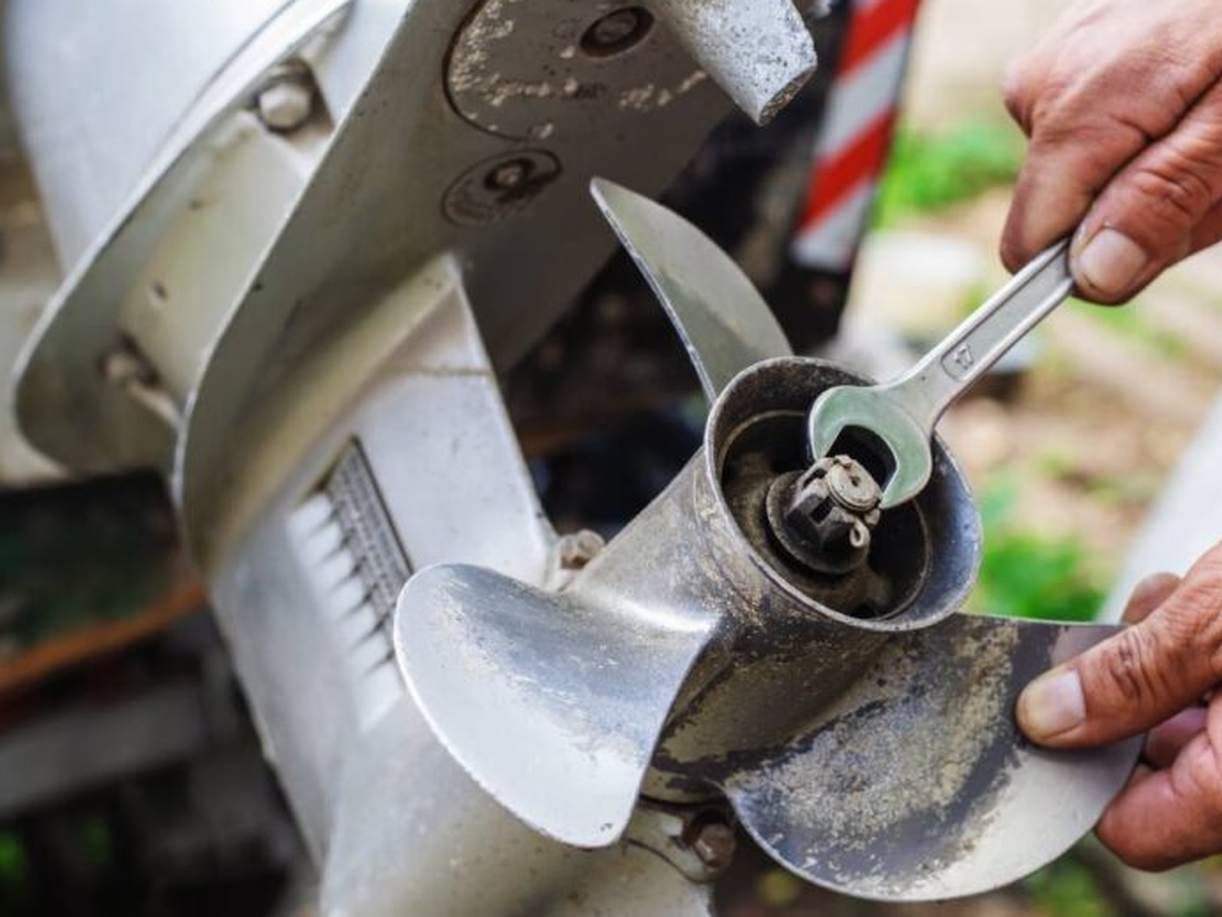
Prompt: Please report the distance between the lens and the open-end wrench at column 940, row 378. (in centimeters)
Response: Around 66.7 cm.

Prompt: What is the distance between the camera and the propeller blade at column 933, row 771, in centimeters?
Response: About 66.8 cm from the camera.

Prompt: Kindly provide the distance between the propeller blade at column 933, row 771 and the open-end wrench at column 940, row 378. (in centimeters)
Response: Close to 11.1 cm.

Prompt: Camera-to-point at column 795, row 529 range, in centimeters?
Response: 62.9 cm, roughly.

